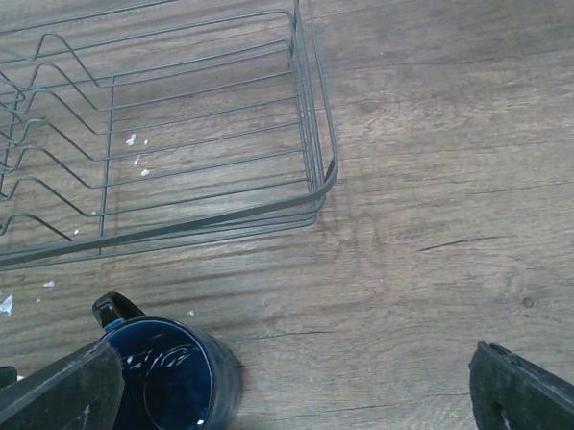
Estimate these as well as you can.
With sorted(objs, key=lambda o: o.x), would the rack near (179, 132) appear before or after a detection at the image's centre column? before
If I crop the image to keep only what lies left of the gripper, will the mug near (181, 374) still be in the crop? yes
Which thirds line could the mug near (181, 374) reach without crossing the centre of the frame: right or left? left
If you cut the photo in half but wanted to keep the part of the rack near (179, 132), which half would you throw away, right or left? right
